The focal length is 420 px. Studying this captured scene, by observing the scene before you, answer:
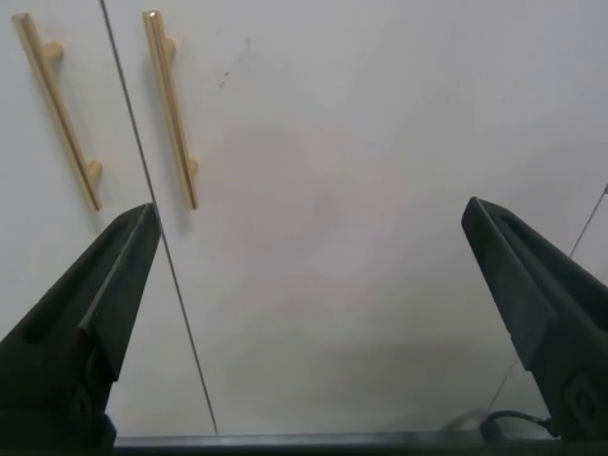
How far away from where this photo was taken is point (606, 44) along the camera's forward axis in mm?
277

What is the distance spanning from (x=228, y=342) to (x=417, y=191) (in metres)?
0.269

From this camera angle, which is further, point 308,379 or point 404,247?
point 308,379

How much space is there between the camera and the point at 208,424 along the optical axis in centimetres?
59.3

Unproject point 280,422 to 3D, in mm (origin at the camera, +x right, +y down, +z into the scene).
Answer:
(-36, 285, 596)

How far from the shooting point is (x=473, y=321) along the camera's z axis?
458 millimetres

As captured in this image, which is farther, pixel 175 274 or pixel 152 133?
pixel 175 274

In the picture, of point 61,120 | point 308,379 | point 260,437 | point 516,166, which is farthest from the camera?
point 260,437

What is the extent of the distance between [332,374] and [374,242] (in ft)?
0.730

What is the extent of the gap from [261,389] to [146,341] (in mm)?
167

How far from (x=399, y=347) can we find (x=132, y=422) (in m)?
0.400

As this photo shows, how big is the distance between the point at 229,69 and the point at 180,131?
0.054 m

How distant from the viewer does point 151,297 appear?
16.09 inches

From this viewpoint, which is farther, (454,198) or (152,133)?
(454,198)

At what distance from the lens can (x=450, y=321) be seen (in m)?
0.456

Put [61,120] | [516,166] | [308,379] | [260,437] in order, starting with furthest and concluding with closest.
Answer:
[260,437] → [308,379] → [516,166] → [61,120]

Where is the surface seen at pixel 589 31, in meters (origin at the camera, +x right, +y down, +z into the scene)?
(0.182, -0.126, 0.271)

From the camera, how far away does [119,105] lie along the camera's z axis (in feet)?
0.918

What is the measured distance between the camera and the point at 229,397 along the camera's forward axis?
0.545 metres

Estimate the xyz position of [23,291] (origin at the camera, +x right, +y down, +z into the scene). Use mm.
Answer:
(-282, 64, 393)

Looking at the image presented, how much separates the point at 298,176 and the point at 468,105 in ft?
0.433

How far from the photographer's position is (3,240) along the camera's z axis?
1.151 feet

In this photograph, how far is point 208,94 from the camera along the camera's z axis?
0.914 ft
